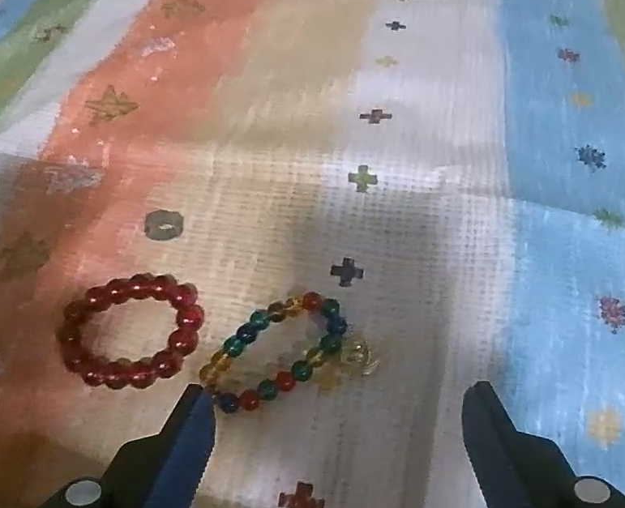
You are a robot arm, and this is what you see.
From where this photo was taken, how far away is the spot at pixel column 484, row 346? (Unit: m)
about 0.219 m
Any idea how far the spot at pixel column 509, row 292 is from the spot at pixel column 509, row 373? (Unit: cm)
about 4.1 cm
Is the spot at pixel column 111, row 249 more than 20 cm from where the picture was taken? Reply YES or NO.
YES
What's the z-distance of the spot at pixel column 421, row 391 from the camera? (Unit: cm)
about 21.2 cm
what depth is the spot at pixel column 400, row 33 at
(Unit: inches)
about 13.9 in
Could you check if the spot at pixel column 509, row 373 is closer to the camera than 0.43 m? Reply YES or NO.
YES
